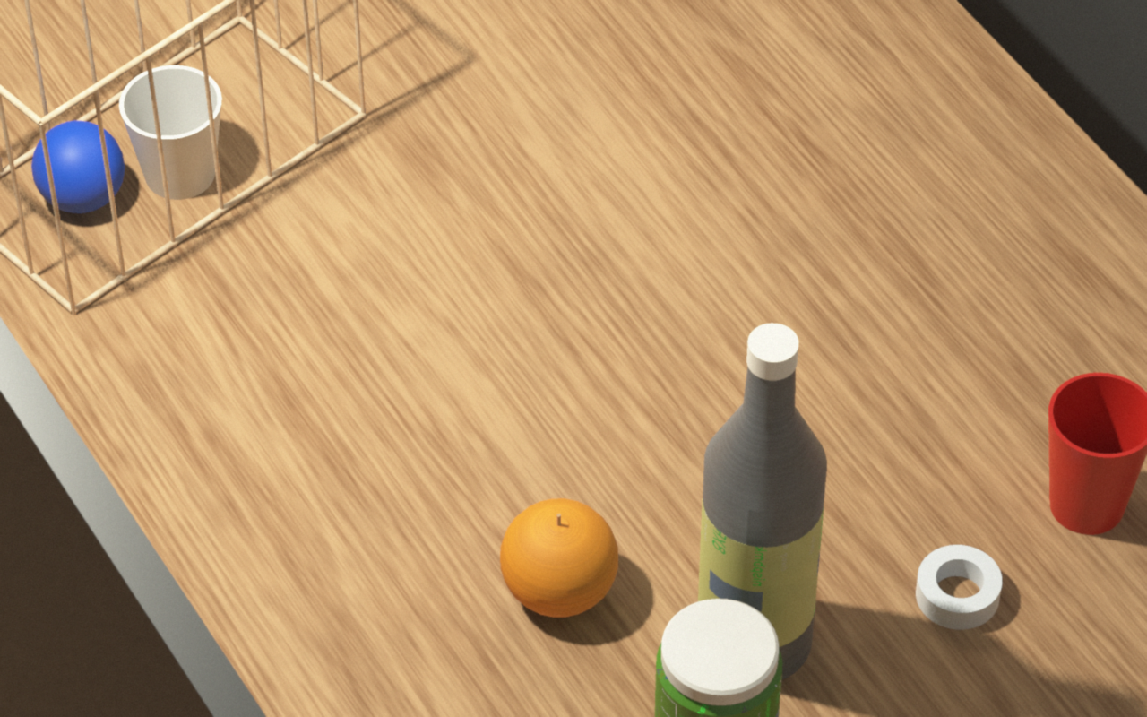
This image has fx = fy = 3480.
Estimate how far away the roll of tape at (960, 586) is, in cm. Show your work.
True size ~ 5.5 cm
Edges: (917, 581), (1000, 592)
Size in the image = sqrt((1000 - 917)**2 + (592 - 581)**2) = 84 px
Distance from the camera = focal length * true size / size in the image = 3480 * 5.5 / 84 = 227.9 cm
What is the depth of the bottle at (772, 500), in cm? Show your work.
True size ~ 7.4 cm
Edges: (703, 495), (823, 505)
Size in the image = sqrt((823 - 703)**2 + (505 - 495)**2) = 120 px
Distance from the camera = focal length * true size / size in the image = 3480 * 7.4 / 120 = 214.6 cm
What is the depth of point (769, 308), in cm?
247.0
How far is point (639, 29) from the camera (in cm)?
265.0
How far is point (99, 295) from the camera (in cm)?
247.5
